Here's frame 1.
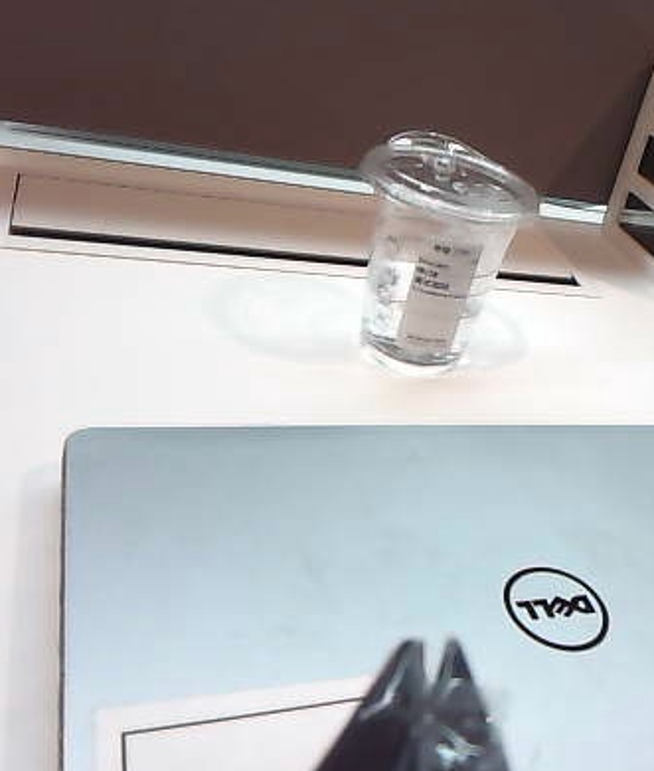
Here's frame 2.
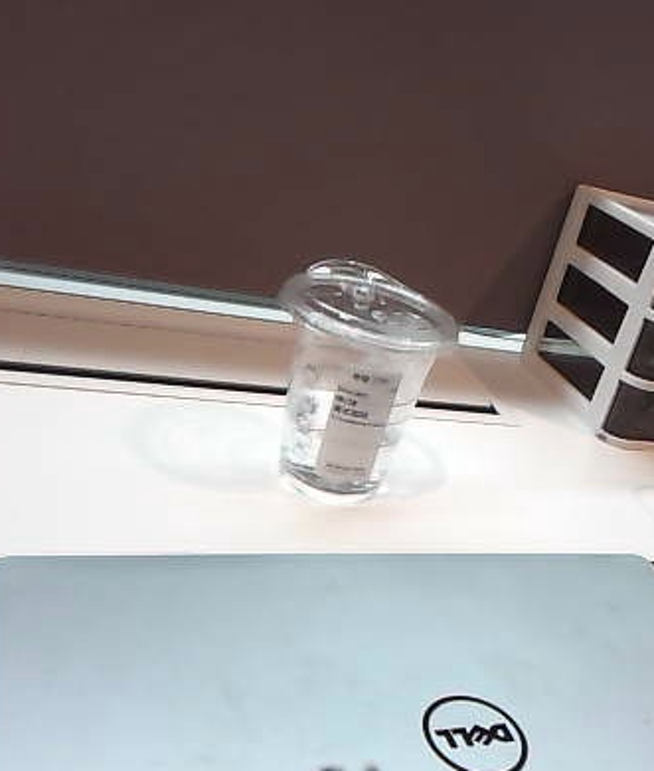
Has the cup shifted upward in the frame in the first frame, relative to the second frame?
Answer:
yes
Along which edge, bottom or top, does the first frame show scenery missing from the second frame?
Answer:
bottom
